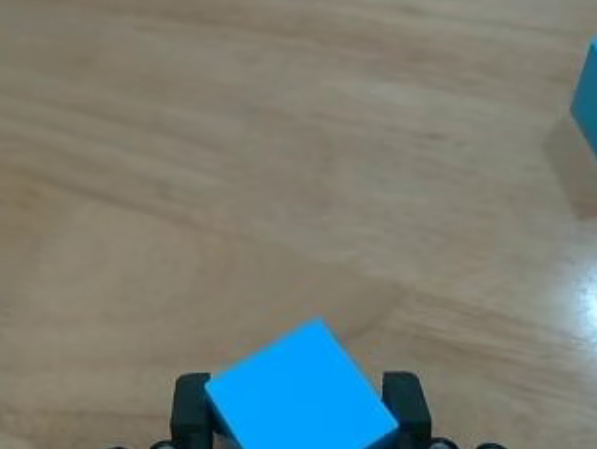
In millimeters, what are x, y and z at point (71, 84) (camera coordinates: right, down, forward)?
(-82, -50, 270)

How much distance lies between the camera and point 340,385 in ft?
0.538

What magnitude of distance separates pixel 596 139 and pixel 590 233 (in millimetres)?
31

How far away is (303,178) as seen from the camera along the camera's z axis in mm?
241

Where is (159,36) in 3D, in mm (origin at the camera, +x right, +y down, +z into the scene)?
(-52, -71, 282)

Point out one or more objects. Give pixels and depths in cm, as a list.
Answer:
- table (28, 147): 25.5 cm
- light blue block (299, 424): 15.9 cm

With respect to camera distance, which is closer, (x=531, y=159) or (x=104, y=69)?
(x=531, y=159)

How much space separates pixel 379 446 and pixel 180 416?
4.2 centimetres

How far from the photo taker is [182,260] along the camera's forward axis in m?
0.227

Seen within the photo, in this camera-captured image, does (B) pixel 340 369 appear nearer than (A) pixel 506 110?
Yes

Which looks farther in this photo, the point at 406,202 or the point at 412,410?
the point at 406,202

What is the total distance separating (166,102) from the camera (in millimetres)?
262

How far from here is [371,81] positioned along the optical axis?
0.262 meters

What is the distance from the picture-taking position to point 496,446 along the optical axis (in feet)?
0.500

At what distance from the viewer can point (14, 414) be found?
0.203 meters

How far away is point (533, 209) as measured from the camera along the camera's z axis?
22.9 cm

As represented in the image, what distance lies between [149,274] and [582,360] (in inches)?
4.75

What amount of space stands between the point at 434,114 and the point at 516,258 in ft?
0.190
